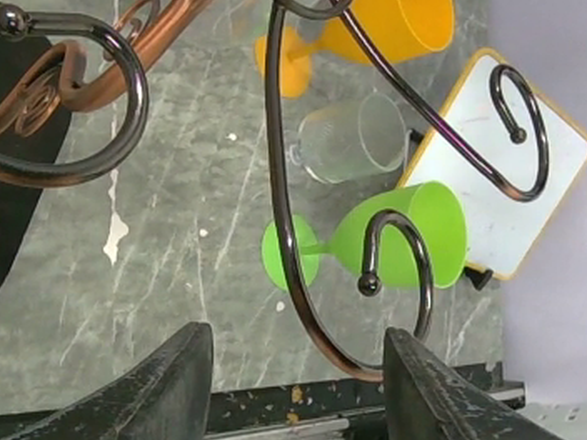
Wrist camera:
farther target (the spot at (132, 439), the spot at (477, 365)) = spot at (477, 365)
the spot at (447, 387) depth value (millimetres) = 104
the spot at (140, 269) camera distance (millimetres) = 503
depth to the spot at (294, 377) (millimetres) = 604
